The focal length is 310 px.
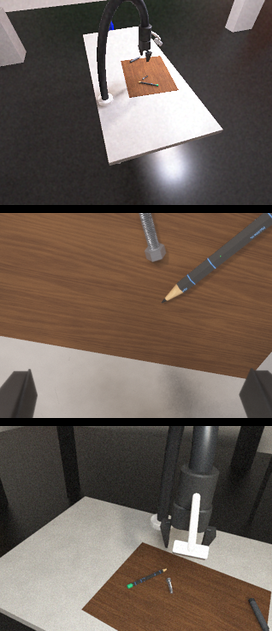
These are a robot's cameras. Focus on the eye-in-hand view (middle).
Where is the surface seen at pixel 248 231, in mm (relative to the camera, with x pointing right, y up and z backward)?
(76, 56, -221)

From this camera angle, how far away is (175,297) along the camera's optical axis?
262 mm

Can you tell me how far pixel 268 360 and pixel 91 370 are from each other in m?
0.18

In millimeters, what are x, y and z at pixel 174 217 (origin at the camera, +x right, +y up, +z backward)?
(26, 67, -220)

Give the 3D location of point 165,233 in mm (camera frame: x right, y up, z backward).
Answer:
(20, 58, -226)

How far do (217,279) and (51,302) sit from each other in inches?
5.37

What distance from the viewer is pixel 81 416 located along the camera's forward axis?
36.7 centimetres

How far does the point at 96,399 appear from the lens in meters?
0.35

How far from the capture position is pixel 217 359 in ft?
1.03

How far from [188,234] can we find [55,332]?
0.14 meters

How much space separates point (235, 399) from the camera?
361 millimetres

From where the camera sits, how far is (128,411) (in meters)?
0.36

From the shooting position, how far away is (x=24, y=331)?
0.899 ft

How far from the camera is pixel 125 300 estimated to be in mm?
260

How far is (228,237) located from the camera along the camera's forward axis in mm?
232
